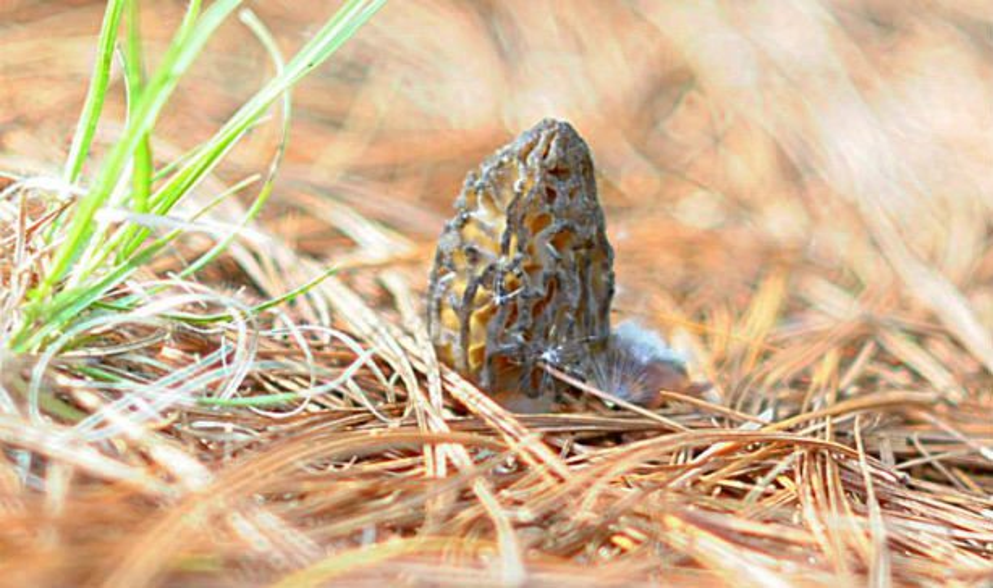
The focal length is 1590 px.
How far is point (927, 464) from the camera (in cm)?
28.4
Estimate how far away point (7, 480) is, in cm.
21.6
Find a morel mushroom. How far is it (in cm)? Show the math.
Pixel: (537, 281)
Edge pixels: (502, 149), (550, 404)
Size in the image = sqrt((550 - 502)^2 + (404 - 149)^2) = 259 px
True size: about 4.6 cm
Depth = focal length * true size / size in the image = 1590 * 4.6 / 259 = 28.2 cm
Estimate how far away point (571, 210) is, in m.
0.278
